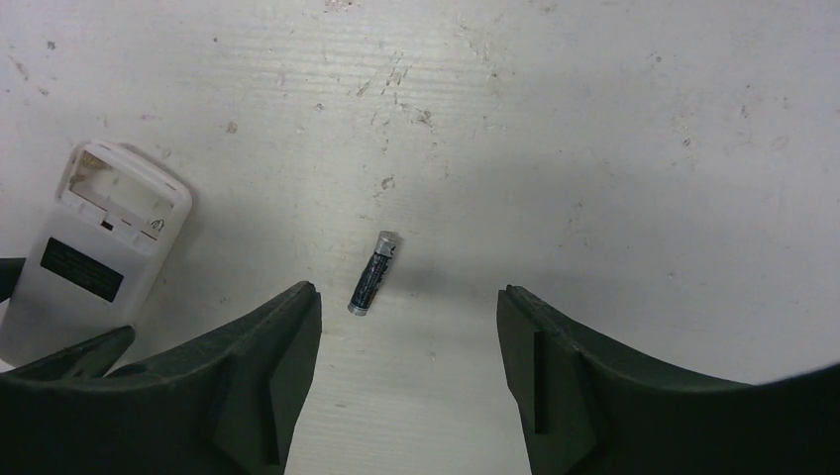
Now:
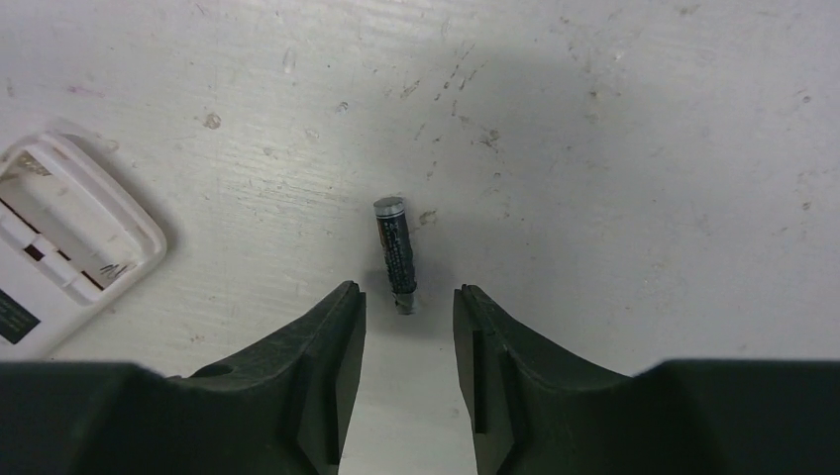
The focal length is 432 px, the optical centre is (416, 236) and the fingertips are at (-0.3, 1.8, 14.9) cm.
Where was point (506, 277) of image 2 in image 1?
[455, 226]
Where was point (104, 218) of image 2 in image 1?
[146, 184]
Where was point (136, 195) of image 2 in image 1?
[179, 184]
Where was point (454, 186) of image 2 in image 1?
[403, 156]
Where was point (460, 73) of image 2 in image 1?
[396, 73]
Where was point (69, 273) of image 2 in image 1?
[133, 235]
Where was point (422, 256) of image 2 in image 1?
[388, 215]
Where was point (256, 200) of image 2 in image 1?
[263, 182]
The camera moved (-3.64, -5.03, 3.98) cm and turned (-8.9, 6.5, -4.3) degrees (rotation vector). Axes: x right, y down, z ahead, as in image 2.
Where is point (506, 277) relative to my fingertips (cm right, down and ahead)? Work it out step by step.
Same point in image 1: (455, 226)
Lens distortion: small
With the camera's turn undone = (455, 226) rotated by (8.9, -6.5, 4.3) degrees = (409, 159)
Disparity in y = 159 − 277 = -118 px
Pixels from centre = 159 − 236 = -77 px
Depth = (focal length × move down − pixels from centre × move ahead) / disparity = (432 × (-5.03) − (-77) × 3.98) / (-118) = (-2172.96 − (-306.46)) / (-118) = -1866.5 / (-118) = 15.8 cm
Right of the camera = (x − centre x) × depth / focal length = (506 − 416) × 15.8 / 432 = 3.3 cm
Down from the camera = (y − centre y) × depth / focal length = (277 − 236) × 15.8 / 432 = 1.5 cm
Offset = (right, down, depth) − fingertips = (3.3, 1.5, 15.8) − (-0.3, 1.8, 14.9) = (3.6, -0.3, 0.9) cm
Would the fingertips close on that exact spot? maybe
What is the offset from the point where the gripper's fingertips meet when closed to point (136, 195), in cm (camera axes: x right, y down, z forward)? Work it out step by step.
Same point in image 1: (179, 184)
Lens distortion: small
With the camera's turn undone = (179, 184) rotated by (8.9, -6.5, 4.3) degrees = (108, 85)
Disparity in y = 85 − 195 = -110 px
Pixels from centre = 85 − 236 = -151 px
Depth = (focal length × move down − pixels from centre × move ahead) / disparity = (432 × (-5.03) − (-151) × 3.98) / (-110) = (-2172.96 − (-600.98)) / (-110) = -1571.98 / (-110) = 14.3 cm
Right of the camera = (x − centre x) × depth / focal length = (136 − 416) × 14.3 / 432 = -9.3 cm
Down from the camera = (y − centre y) × depth / focal length = (195 − 236) × 14.3 / 432 = -1.4 cm
Offset = (right, down, depth) − fingertips = (-9.3, -1.4, 14.3) − (-0.3, 1.8, 14.9) = (-9.0, -3.2, -0.6) cm
Would the fingertips close on that exact spot? no
